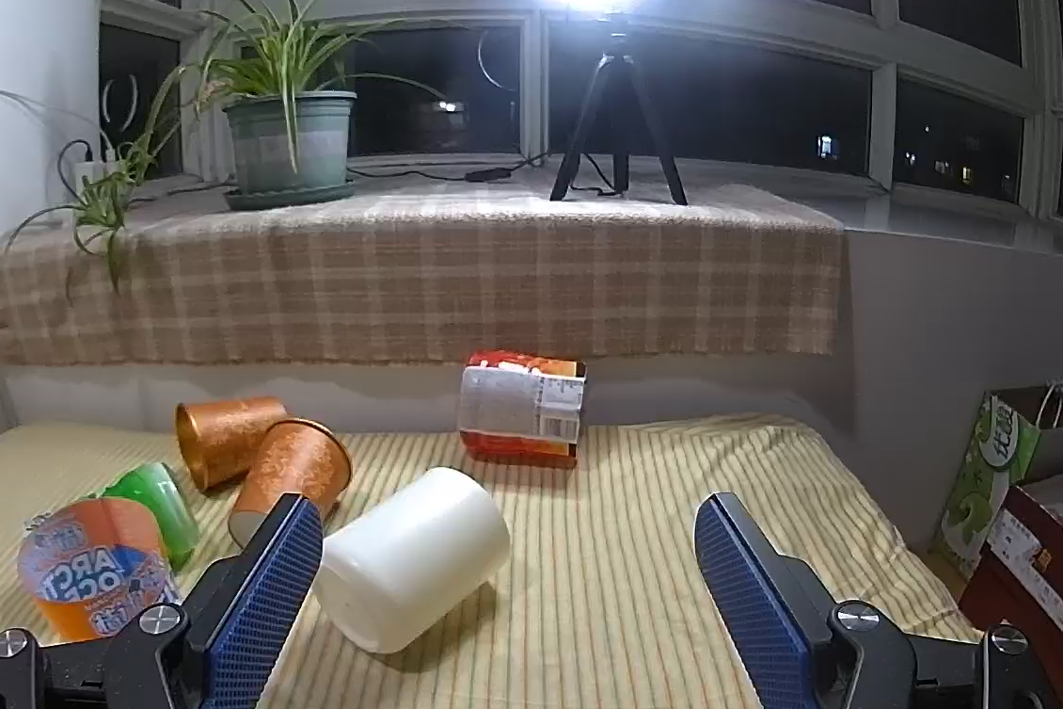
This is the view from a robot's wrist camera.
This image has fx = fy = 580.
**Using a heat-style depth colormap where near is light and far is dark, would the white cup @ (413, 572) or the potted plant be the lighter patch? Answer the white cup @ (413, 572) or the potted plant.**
the white cup

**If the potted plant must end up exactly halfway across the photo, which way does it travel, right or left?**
right

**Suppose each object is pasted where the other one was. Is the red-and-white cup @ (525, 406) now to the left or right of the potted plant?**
left

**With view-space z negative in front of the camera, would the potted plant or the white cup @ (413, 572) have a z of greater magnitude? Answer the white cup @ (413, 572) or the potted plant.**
the potted plant

